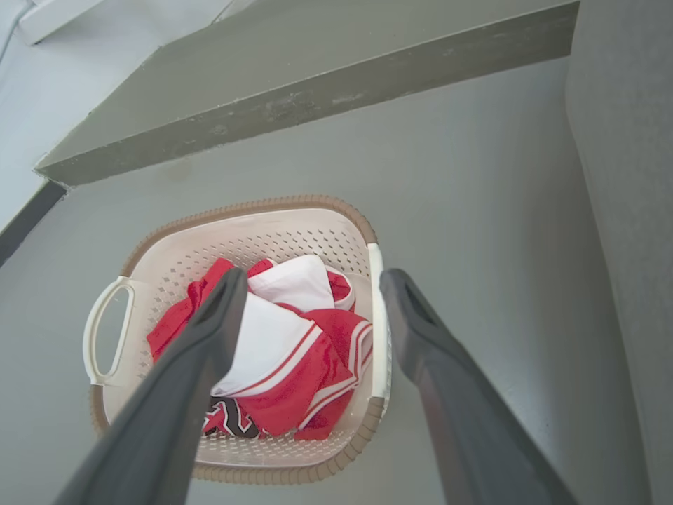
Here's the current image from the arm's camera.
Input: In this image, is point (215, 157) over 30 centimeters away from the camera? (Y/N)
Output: Y
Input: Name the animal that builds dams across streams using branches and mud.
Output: The beaver.
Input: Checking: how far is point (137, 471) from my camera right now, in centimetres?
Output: 5.1
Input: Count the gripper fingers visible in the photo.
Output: Two fingers.
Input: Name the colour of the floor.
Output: The floor is grey.
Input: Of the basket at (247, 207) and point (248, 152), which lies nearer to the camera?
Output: basket at (247, 207)
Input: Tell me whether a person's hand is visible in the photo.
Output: No, there is no person's hand in view.
